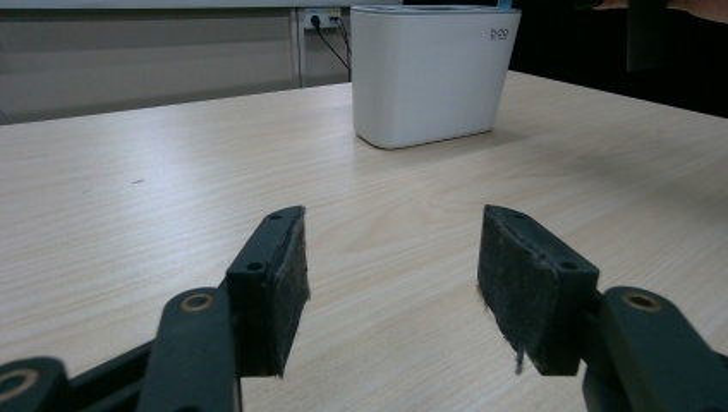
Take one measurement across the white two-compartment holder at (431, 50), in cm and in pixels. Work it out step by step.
Real size: about 14.2 cm
Opposite edges: (352, 76), (503, 76)
Apparent size = 503 - 352 = 151 px
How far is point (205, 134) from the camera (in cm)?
36.0
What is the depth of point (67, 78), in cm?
127.8
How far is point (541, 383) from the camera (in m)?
0.14
